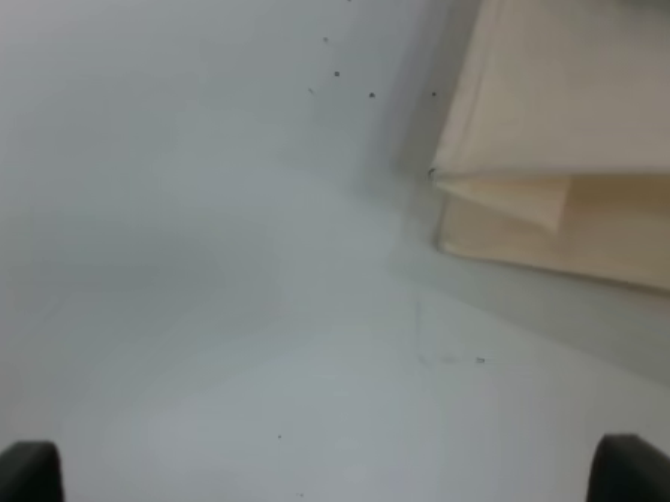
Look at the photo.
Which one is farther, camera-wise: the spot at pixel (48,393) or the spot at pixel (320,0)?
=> the spot at pixel (320,0)
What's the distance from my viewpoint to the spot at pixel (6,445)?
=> 37.0 cm
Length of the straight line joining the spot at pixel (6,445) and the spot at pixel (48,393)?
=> 2.7 cm
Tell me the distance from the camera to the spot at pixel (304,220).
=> 44.2 cm
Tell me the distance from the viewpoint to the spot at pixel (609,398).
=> 40.0 cm
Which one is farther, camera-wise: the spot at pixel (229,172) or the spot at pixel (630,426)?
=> the spot at pixel (229,172)
